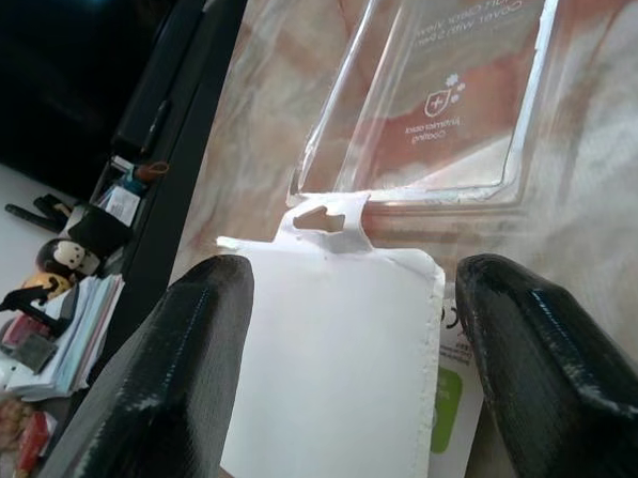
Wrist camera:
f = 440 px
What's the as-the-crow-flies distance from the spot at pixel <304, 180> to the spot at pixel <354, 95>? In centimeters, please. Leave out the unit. 4.7
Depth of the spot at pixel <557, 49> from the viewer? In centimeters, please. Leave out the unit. 13.1
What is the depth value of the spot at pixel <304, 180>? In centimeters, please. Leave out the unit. 20.9
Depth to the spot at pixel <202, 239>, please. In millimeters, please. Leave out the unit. 280
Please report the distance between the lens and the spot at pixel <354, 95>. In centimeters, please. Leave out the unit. 20.8
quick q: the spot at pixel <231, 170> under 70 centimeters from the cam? Yes.
